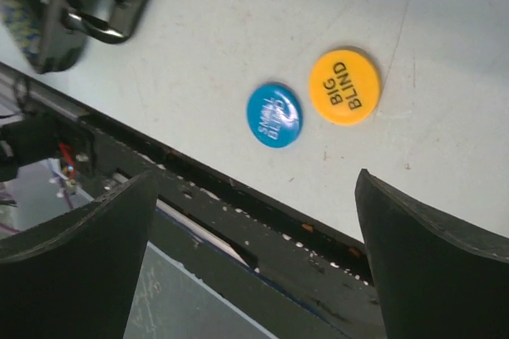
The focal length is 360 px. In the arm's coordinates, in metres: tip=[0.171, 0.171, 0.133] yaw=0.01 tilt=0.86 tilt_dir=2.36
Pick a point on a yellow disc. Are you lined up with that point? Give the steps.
Yellow disc: pixel (344, 79)
Spot straight below the gripper: (369, 121)
Error right in the picture ~ -0.016 m
Error up in the picture ~ 0.026 m
Picture right, in the arm's axes = (cos(yaw), sin(yaw)) = (cos(0.01), sin(0.01)) = (1.000, 0.010)
Picture up, in the arm's axes = (-sin(yaw), cos(yaw)) = (-0.010, 1.000)
Move = error right * picture right + error up * picture up = -0.016 * (1.000, 0.010) + 0.026 * (-0.010, 1.000) = (-0.016, 0.026) m
Target = tip + move = (0.171, 0.171) + (-0.016, 0.026) = (0.155, 0.197) m
Length of the move = sqrt((-0.016)**2 + 0.026**2) = 0.031 m
Lined up (within 0.02 m)? 0.031 >= 0.02, so no
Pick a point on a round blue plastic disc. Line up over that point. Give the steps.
Round blue plastic disc: pixel (274, 105)
Spot straight below the gripper: (369, 121)
Error right in the picture ~ -0.072 m
Error up in the picture ~ 0.001 m
Picture right, in the arm's axes = (cos(yaw), sin(yaw)) = (cos(0.01), sin(0.01)) = (1.000, 0.010)
Picture up, in the arm's axes = (-sin(yaw), cos(yaw)) = (-0.010, 1.000)
Move = error right * picture right + error up * picture up = -0.072 * (1.000, 0.010) + 0.001 * (-0.010, 1.000) = (-0.072, 0.000) m
Target = tip + move = (0.171, 0.171) + (-0.072, 0.000) = (0.099, 0.171) m
Length of the move = sqrt((-0.072)**2 + 0.000**2) = 0.072 m
Lined up before moving (within 0.02 m)? 0.072 >= 0.02, so no
